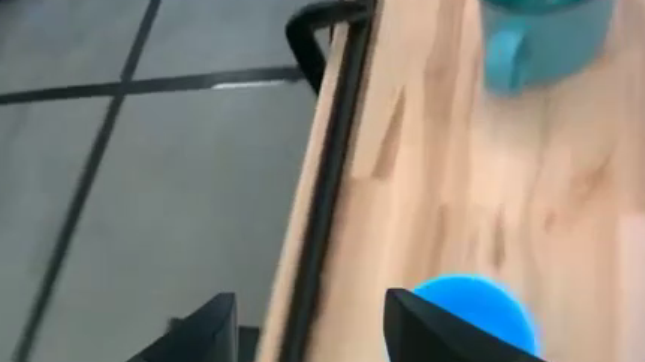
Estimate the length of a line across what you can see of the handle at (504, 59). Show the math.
True span ≈ 5.1 cm
Endpoints: (504, 30), (504, 93)
Span in pixels = 93 − 30 = 63 px
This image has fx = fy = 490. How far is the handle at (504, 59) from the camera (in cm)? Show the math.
Depth = focal length × true span / span in pixels = 490 × 5.1 / 63 = 39.7 cm
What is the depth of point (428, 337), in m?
0.082
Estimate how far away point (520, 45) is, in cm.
37.8
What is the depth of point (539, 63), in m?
0.402
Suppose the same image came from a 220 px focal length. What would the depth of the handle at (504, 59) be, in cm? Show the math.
Depth = focal length × true span / span in pixels = 220 × 5.1 / 63 = 17.8 cm
